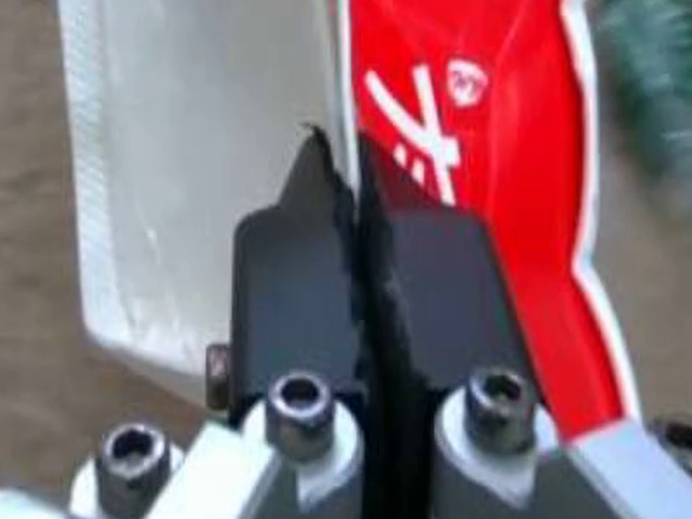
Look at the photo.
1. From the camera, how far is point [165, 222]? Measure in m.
0.157 m
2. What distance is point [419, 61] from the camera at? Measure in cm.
15.0 cm
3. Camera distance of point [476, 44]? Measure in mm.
153 mm
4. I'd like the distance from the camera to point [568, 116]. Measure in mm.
157 mm
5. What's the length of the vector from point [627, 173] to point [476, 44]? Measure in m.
0.179 m
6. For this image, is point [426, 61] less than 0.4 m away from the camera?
Yes
